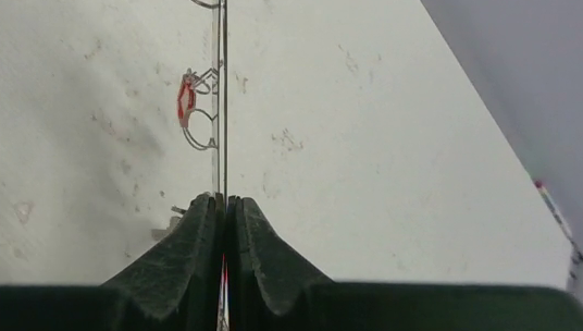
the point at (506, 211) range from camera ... 27.6 inches
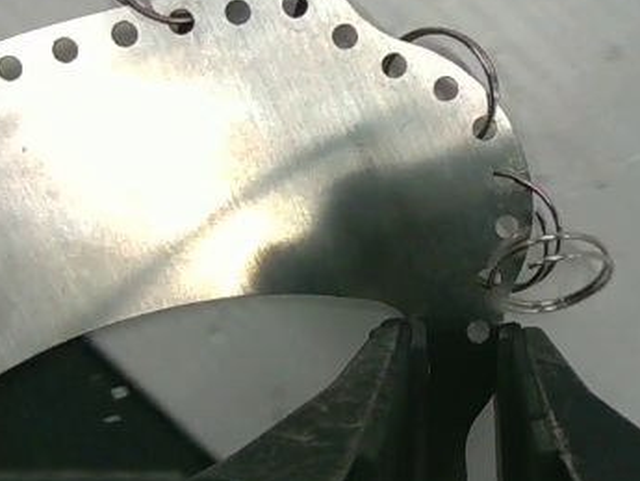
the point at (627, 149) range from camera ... 5.8 inches
